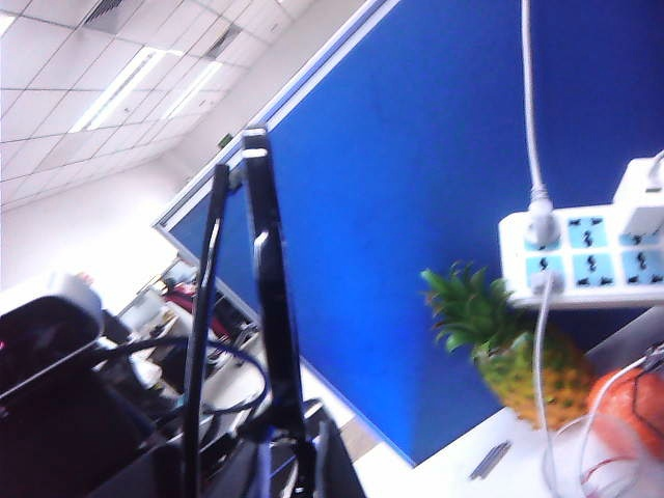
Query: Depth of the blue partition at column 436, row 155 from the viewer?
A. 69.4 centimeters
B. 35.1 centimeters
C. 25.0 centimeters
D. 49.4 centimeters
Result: D
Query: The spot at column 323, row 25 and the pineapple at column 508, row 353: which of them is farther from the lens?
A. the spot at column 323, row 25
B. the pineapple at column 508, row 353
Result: A
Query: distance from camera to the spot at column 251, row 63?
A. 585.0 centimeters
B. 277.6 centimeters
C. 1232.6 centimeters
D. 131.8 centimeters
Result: A
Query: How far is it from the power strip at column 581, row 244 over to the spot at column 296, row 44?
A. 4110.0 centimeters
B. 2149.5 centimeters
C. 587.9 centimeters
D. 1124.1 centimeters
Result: C
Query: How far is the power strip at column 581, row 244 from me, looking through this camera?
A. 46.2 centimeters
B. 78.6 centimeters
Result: A
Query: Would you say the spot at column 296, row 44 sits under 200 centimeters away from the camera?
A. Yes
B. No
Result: B
